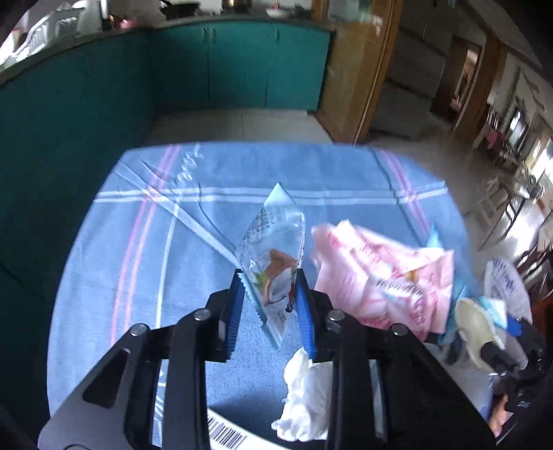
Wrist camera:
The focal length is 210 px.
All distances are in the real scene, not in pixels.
line length pixel (157, 242) to pixel (285, 358):
0.15 metres
less depth (pixel (312, 205) vs pixel (262, 92)):
pixel (312, 205)
pixel (204, 225) depth from viewpoint:
0.20 metres
